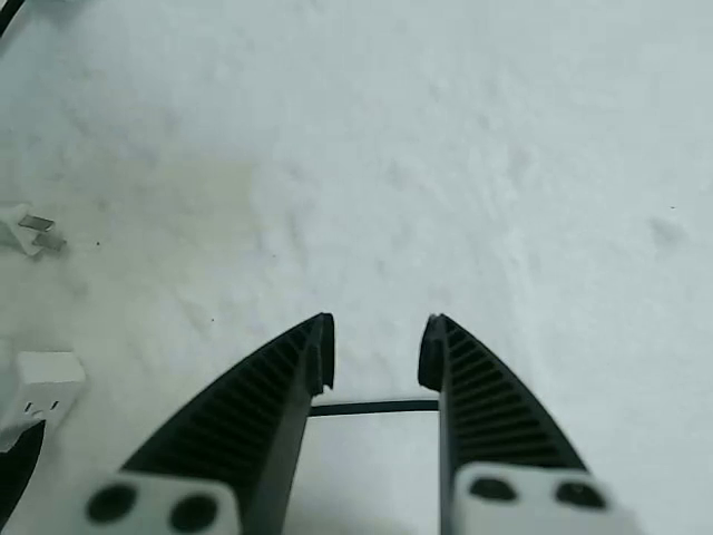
Relative to the camera, the spot at pixel x=271, y=301 sits at a depth of 247 millimeters.
The camera depth at the spot at pixel x=247, y=130 is 228 millimeters.
The camera depth at the spot at pixel x=468, y=293 is 237 millimeters.
The spot at pixel x=148, y=262 is at a depth of 247 millimeters.
In camera coordinates, the spot at pixel x=55, y=67 has a depth of 227 millimeters.
